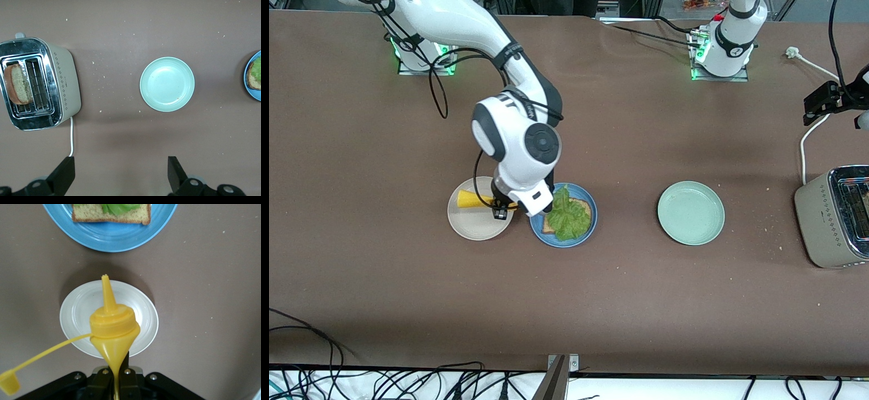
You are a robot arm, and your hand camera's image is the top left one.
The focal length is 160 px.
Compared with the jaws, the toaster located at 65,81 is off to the left.
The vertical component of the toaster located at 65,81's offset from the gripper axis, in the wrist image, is 0.089 m up.
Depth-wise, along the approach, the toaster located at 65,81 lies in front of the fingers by 0.322 m.
